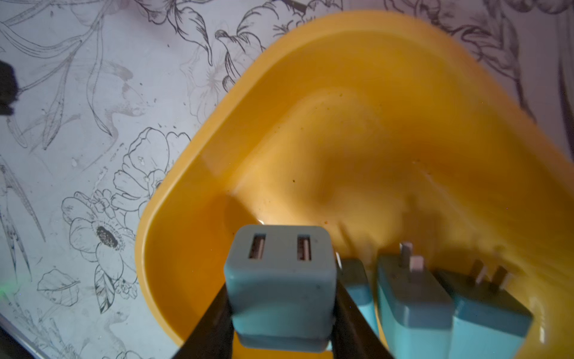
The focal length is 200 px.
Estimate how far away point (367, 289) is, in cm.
12.2
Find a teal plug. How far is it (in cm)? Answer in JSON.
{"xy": [279, 269], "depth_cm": 6.9}
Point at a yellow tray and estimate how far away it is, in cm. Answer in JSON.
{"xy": [365, 136], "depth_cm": 13.0}
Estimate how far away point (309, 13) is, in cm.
12.5
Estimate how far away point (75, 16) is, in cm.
14.7
